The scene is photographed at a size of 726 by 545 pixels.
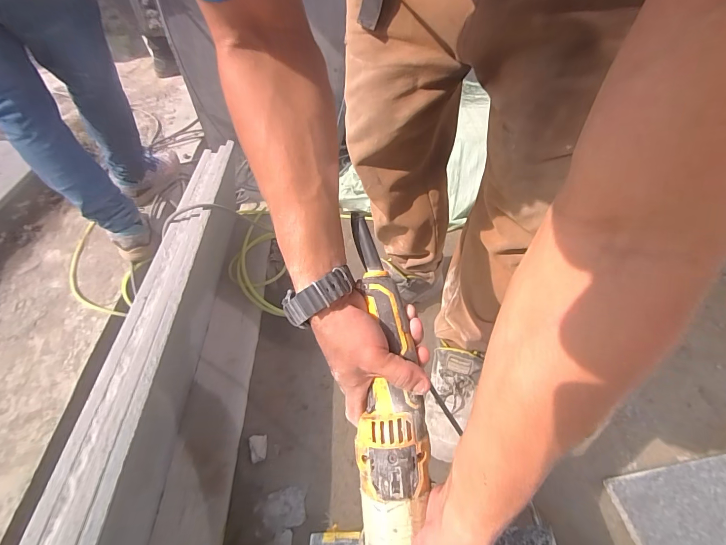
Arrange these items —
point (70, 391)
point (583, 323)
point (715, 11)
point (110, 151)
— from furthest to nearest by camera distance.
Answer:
1. point (110, 151)
2. point (70, 391)
3. point (583, 323)
4. point (715, 11)

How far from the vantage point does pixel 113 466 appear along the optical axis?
419 millimetres

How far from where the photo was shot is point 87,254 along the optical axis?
1.08 meters

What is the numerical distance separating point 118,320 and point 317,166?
91.7 cm

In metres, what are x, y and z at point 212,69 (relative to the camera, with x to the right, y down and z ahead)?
(-0.493, -0.664, 1.162)

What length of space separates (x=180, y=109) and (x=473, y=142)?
1.44 m

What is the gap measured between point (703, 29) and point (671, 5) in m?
0.02

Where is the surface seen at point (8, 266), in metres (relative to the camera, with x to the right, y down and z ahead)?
(-1.035, -0.017, 1.034)

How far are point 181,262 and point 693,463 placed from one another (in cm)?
93.8

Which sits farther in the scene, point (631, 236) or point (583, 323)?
point (583, 323)

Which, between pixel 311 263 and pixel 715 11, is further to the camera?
pixel 311 263

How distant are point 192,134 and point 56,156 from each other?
0.78 metres

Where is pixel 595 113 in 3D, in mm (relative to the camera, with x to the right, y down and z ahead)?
(105, -72, 160)

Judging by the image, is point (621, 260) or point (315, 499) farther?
point (315, 499)

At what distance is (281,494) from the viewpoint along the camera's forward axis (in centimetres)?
61.2

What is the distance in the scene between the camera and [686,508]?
1.793 ft

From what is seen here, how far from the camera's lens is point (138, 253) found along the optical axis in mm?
1058

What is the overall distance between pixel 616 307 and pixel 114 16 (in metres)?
1.47

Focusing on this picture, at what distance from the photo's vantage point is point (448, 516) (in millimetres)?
263

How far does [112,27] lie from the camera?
1.07 meters

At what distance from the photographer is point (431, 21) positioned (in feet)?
1.29

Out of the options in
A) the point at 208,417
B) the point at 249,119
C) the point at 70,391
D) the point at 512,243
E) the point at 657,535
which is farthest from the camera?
the point at 70,391

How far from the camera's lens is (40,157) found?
826 millimetres
